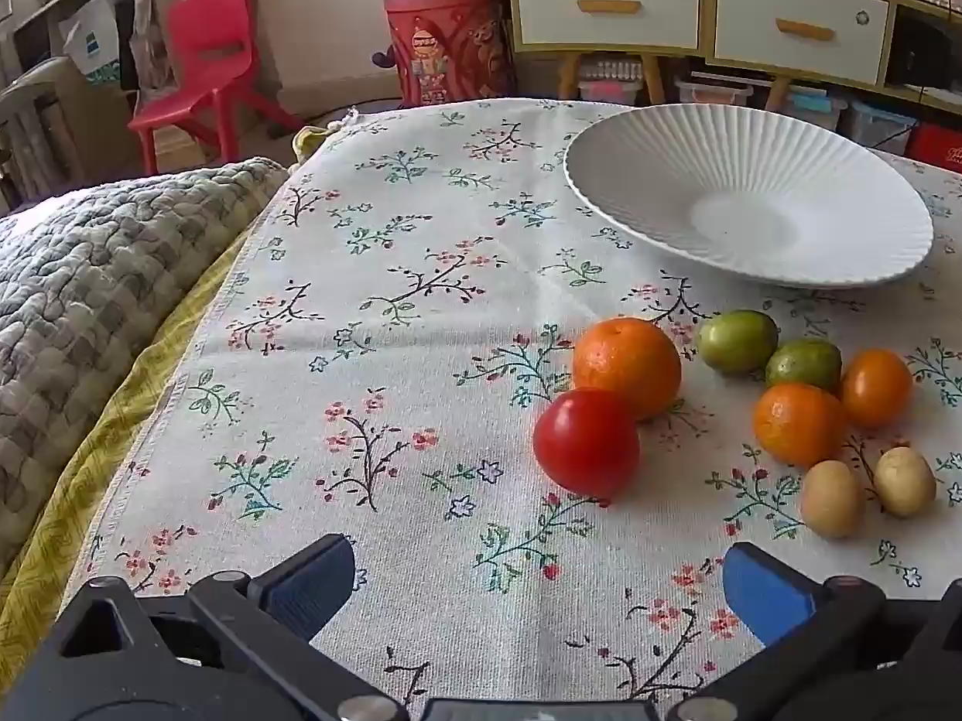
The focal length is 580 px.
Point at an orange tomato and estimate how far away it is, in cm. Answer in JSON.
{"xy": [876, 386], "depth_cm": 20.4}
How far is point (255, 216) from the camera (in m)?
0.374
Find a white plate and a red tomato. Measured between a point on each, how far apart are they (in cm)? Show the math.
White plate: pixel (756, 193), depth ≈ 32.6 cm
Red tomato: pixel (584, 442), depth ≈ 18.7 cm
Difference in the image plane ≈ 19.0 cm
Depth difference = 32.6 - 18.7 = 13.9 cm
Straight-line distance = sqrt(difference in the image plane^2 + depth difference^2) = sqrt(19.0^2 + 13.9^2) = 23.5 cm
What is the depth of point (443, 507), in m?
0.205
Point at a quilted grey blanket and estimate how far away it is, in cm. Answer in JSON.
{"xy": [51, 298], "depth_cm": 23.7}
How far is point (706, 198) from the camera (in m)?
0.323
